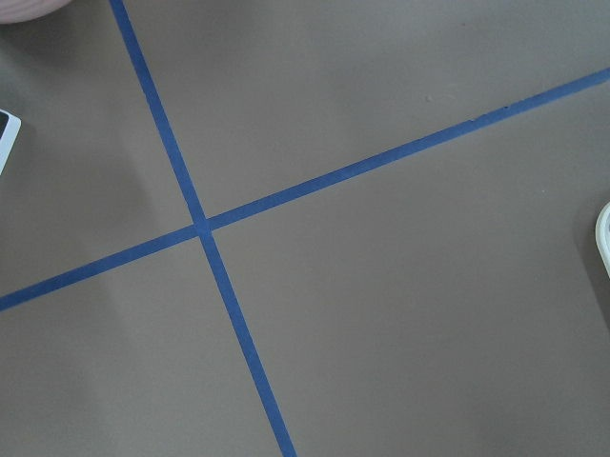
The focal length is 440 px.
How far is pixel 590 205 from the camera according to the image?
36.2cm

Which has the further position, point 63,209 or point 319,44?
point 319,44

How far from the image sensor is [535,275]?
1.166ft

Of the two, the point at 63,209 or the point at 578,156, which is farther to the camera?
the point at 578,156

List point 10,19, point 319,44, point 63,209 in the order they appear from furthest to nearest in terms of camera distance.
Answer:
point 319,44 → point 63,209 → point 10,19

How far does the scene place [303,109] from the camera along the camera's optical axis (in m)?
0.348

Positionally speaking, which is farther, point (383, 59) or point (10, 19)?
point (383, 59)

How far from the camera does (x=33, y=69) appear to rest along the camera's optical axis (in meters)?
0.333

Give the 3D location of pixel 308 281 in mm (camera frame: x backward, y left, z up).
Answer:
(-342, -2, -39)

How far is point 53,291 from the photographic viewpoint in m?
0.327

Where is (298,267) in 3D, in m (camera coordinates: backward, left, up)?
(-0.342, 0.005, -0.028)

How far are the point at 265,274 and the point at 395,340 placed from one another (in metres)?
0.113

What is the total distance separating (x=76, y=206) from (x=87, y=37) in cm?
13.0

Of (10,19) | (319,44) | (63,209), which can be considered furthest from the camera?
(319,44)

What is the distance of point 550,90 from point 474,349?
221 mm

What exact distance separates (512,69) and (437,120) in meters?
0.077

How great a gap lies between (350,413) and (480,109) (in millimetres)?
262

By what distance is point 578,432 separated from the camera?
351mm

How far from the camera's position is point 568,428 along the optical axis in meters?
0.351

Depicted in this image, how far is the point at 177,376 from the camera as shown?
13.03 inches

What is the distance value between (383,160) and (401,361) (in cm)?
15.8

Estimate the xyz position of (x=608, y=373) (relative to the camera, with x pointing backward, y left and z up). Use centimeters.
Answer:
(-35.6, -24.5, -11.5)

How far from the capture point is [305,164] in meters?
0.346
